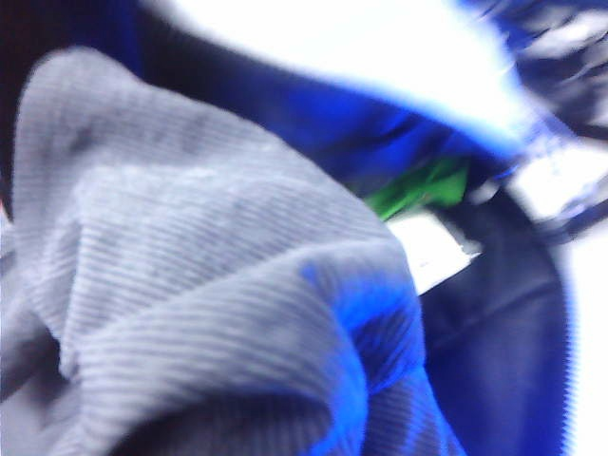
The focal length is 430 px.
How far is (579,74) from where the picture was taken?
42.4 centimetres

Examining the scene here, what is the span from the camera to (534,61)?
45.5 centimetres

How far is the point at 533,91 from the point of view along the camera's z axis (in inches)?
16.96

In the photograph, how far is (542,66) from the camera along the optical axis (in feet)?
1.46

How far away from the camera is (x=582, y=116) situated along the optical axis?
15.58 inches

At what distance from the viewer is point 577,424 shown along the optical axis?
0.30m

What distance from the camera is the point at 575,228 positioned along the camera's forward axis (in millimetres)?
362

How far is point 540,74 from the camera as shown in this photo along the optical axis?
44.1 cm

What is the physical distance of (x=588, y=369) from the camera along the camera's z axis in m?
0.32
